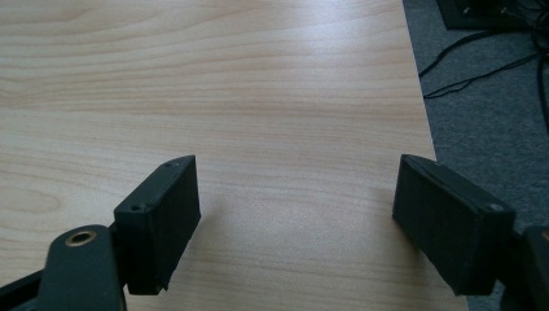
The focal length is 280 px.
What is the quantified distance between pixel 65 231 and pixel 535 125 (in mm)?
1193

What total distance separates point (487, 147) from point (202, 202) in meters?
1.01

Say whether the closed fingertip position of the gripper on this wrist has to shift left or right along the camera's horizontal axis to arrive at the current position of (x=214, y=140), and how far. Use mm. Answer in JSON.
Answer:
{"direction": "left", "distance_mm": 35}

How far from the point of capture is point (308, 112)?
131mm

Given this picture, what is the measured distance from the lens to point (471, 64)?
1.03 meters

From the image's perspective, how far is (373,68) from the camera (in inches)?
5.59

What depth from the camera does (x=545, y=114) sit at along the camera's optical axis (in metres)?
0.90

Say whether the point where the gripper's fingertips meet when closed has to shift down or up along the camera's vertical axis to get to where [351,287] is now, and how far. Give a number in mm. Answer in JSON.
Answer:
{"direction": "down", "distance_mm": 37}

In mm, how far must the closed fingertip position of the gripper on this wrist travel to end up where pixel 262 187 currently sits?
15

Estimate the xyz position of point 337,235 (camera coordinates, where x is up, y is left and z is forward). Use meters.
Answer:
(-0.029, -0.023, 0.102)

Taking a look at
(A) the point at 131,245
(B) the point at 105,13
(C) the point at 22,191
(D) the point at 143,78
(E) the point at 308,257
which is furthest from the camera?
(B) the point at 105,13

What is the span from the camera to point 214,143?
4.93 inches

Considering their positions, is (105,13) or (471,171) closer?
(105,13)

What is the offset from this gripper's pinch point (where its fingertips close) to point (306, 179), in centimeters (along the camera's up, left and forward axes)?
(-0.3, -0.4, 0.1)

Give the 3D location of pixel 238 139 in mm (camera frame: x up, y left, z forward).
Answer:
(7, 16, 125)

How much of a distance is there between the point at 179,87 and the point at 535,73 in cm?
130.6

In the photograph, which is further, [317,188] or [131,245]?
[317,188]

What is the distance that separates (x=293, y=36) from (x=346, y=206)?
102mm

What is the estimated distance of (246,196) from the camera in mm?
111

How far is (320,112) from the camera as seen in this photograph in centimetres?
13.0

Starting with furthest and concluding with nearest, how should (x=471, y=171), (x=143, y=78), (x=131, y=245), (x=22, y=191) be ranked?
(x=471, y=171), (x=143, y=78), (x=22, y=191), (x=131, y=245)

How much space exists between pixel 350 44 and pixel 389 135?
60 mm

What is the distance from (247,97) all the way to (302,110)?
0.091 feet

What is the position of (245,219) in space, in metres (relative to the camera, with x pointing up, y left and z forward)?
(-0.024, 0.011, 0.107)

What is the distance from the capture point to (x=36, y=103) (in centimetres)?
14.5

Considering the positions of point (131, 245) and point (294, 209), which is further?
point (294, 209)

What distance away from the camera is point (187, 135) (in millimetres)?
128
